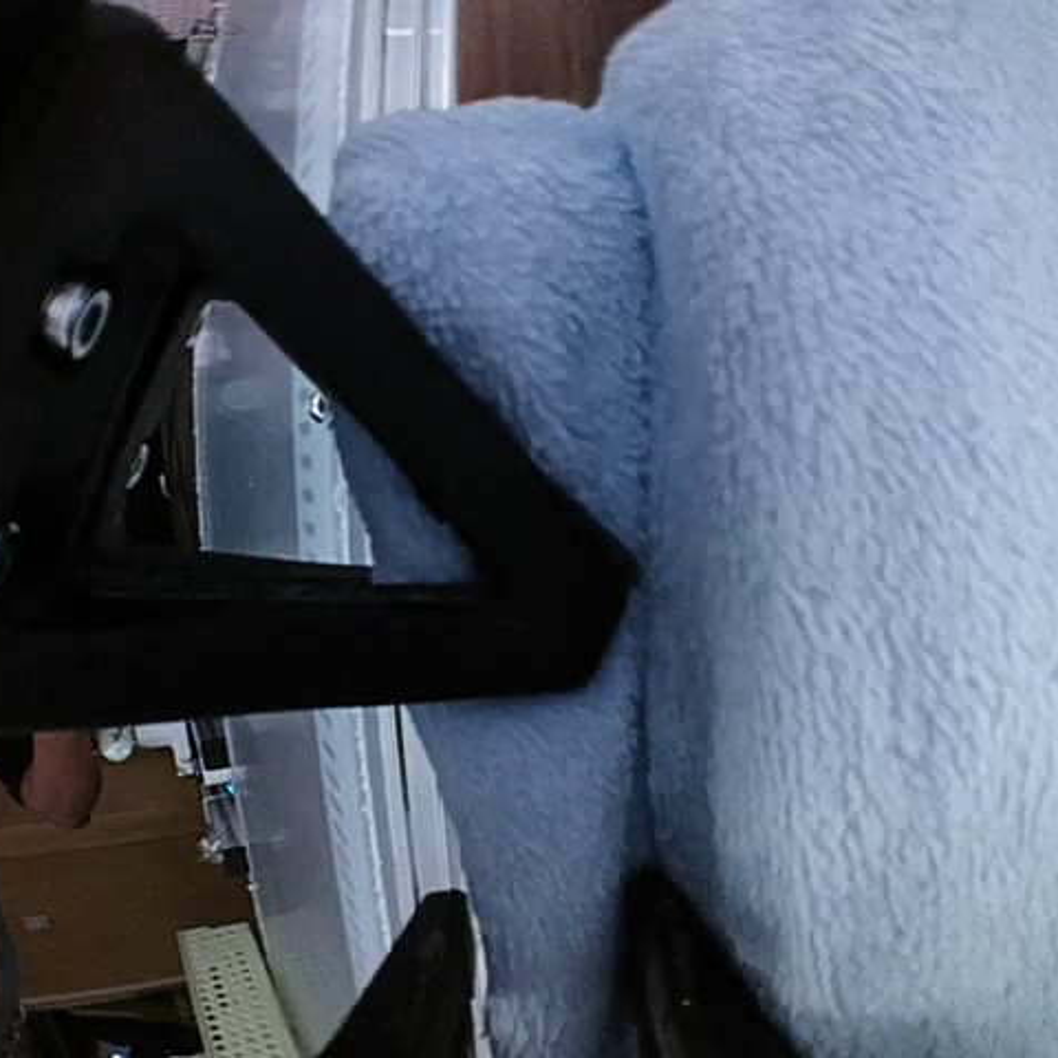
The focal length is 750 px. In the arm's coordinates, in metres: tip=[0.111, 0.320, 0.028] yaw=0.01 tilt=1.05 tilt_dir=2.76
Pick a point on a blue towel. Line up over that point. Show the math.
Blue towel: at (856, 309)
Going straight down, the gripper lands at: (554, 925)
Offset right in the picture: about 0.038 m
Offset up in the picture: about 0.076 m
Picture right, in the arm's axes = (cos(yaw), sin(yaw)) = (cos(0.01), sin(0.01)) = (1.000, 0.010)
Picture up, in the arm's axes = (-sin(yaw), cos(yaw)) = (-0.010, 1.000)
Move = offset right * picture right + offset up * picture up = 0.038 * (1.000, 0.010) + 0.076 * (-0.010, 1.000) = (0.037, 0.076) m
Goal = tip + move = (0.111, 0.320) + (0.037, 0.076) = (0.148, 0.396) m
Length of the move = sqrt(0.037^2 + 0.076^2) = 0.085 m
Lined up before moving (within 0.02 m)? 0.085 >= 0.02, so no
